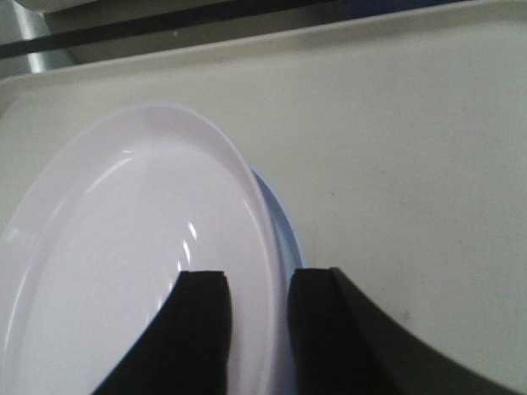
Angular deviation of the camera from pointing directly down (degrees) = 32
